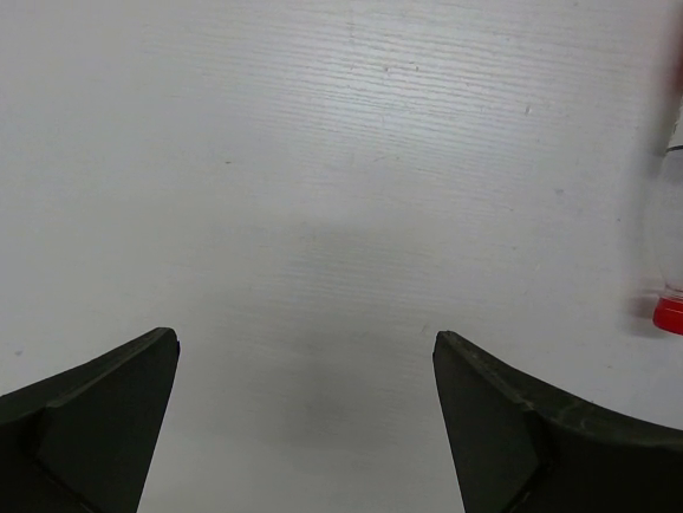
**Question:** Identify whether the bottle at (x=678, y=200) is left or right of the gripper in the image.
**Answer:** right

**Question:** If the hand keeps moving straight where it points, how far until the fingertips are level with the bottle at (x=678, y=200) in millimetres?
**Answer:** 126

